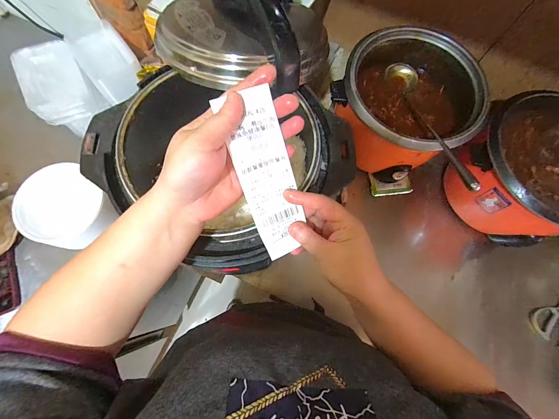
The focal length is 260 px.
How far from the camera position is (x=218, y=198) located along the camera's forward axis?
0.254 meters

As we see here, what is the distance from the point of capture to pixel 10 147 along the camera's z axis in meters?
0.700

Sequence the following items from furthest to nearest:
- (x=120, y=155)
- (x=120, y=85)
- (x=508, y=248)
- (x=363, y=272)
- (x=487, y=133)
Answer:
(x=508, y=248) > (x=120, y=85) > (x=487, y=133) > (x=120, y=155) > (x=363, y=272)

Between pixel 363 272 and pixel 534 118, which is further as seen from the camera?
pixel 534 118

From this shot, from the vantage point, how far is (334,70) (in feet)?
2.680

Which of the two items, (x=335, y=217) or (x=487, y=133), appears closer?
(x=335, y=217)

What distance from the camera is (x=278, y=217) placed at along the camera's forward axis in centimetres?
28.8

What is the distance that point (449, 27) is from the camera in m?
0.685

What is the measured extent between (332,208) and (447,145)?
366 mm

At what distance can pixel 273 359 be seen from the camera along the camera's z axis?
10.33 inches

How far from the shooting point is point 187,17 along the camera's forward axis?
0.414 m

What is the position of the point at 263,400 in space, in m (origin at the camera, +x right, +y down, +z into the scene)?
(-0.014, 0.162, 0.224)

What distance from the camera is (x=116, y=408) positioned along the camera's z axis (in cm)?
23.3

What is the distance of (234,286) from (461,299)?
1.018 meters

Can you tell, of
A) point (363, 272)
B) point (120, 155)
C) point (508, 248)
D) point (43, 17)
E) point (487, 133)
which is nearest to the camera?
point (363, 272)

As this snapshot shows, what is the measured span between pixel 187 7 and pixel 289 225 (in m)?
0.410

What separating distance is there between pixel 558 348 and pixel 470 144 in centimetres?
57.5

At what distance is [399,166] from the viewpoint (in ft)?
2.174

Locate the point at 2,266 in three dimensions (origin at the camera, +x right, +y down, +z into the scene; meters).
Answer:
(-0.629, 0.130, 0.602)

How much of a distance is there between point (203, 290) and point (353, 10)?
131.2 cm

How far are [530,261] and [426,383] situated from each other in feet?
2.230

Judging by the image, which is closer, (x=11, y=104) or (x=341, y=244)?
(x=341, y=244)

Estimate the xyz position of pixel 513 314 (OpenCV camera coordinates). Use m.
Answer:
(0.634, 0.284, 0.716)
